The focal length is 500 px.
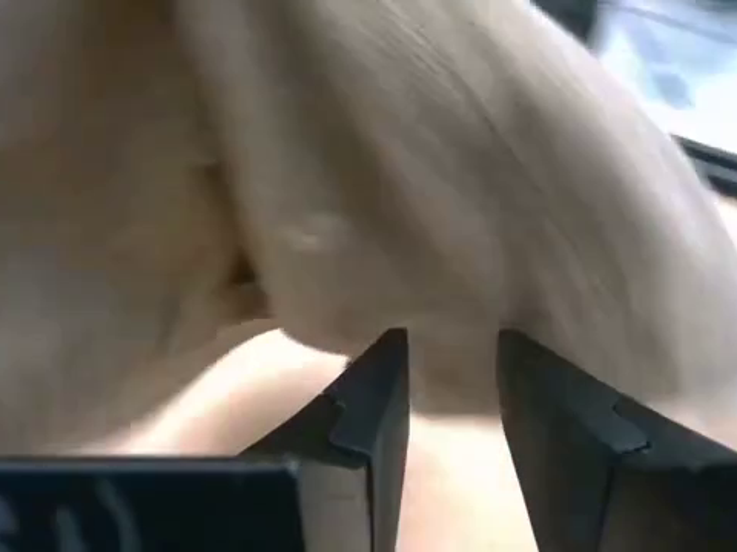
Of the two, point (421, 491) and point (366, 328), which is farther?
point (421, 491)

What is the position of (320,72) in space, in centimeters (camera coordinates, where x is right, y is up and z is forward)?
(-0.9, 3.8, 9.4)

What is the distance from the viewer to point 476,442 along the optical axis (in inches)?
10.61

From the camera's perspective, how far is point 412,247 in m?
0.105

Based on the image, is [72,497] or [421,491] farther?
[421,491]

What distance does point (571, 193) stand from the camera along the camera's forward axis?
9.2 cm

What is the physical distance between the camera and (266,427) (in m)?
0.254

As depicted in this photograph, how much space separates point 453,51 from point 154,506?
0.083 metres

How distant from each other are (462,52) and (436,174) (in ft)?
0.073

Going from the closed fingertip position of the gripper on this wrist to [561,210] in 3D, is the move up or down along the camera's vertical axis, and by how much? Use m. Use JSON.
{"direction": "up", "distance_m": 0.031}

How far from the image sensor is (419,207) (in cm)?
9.9

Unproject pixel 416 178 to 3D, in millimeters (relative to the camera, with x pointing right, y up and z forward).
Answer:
(10, 19, 96)

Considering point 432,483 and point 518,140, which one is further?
point 432,483

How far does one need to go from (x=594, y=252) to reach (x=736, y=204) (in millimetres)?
565

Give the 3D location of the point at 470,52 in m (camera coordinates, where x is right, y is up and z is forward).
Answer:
(0.019, 0.040, 0.088)

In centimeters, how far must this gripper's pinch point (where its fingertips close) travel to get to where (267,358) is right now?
18.9

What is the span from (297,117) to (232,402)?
0.194 metres

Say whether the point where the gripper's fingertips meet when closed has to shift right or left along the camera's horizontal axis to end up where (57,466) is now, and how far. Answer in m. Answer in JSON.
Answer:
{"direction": "left", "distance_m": 0.039}

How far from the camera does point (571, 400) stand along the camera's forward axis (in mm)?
69

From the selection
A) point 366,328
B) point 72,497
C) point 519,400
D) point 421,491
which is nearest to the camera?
point 72,497

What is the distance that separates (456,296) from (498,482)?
0.188 metres

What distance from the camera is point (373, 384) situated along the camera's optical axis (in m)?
0.077

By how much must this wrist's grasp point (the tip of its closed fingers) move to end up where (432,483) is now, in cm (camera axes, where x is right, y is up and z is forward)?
(1.5, -8.8, 14.1)

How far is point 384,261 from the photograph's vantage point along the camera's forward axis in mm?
110

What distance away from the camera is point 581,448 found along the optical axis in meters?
0.061

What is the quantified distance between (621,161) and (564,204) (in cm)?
1.3

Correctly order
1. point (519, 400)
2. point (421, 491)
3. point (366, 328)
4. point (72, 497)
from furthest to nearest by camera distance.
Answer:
1. point (421, 491)
2. point (366, 328)
3. point (519, 400)
4. point (72, 497)
